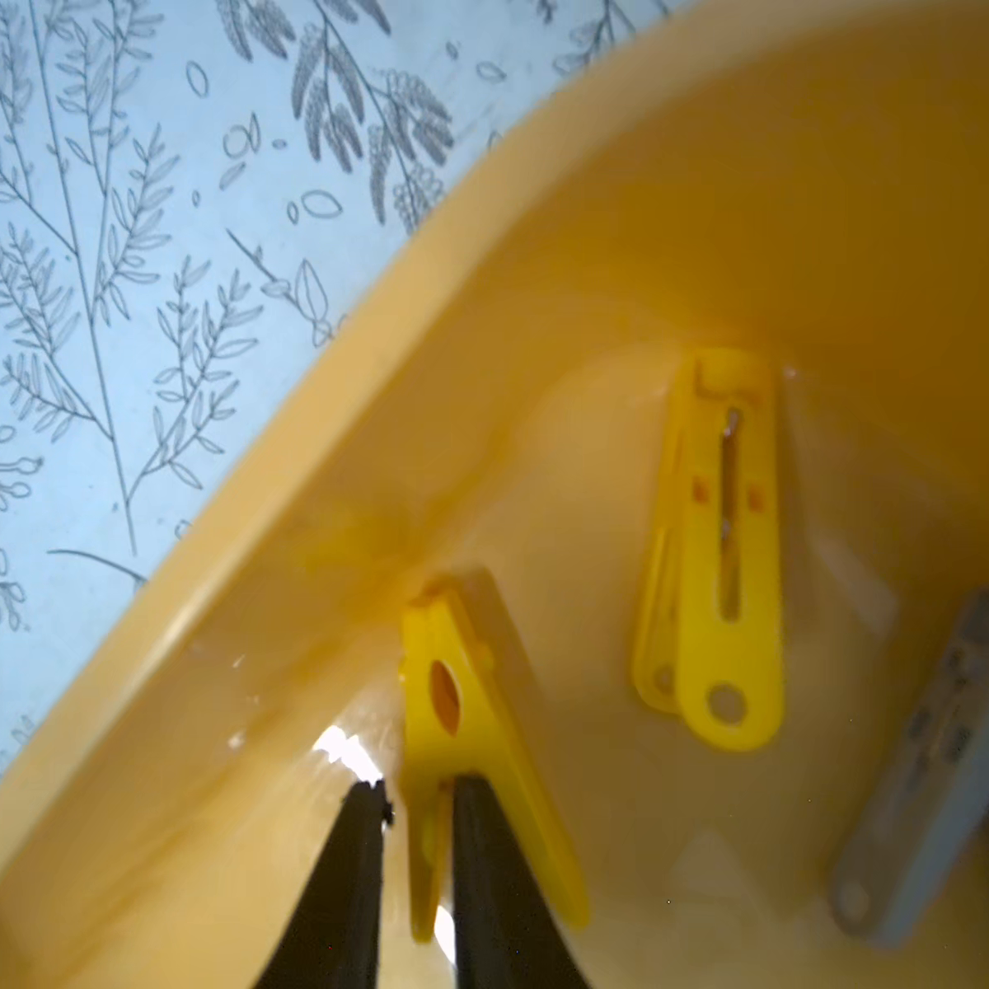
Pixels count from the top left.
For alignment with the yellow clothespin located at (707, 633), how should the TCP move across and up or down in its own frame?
The move is 3.9cm right and 3.8cm up.
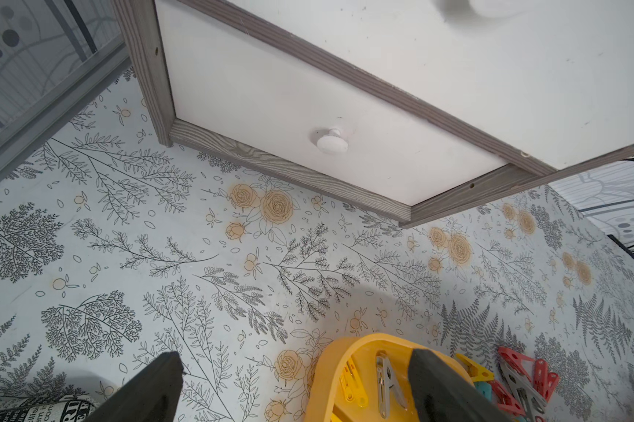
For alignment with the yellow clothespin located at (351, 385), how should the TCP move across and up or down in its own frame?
The move is 6.2cm right and 17.1cm down.
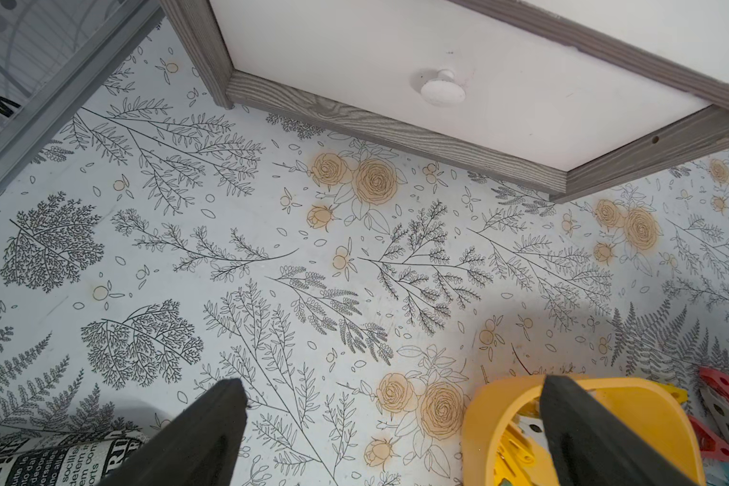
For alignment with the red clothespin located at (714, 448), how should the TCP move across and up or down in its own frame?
The move is 29.3cm right and 22.2cm down.
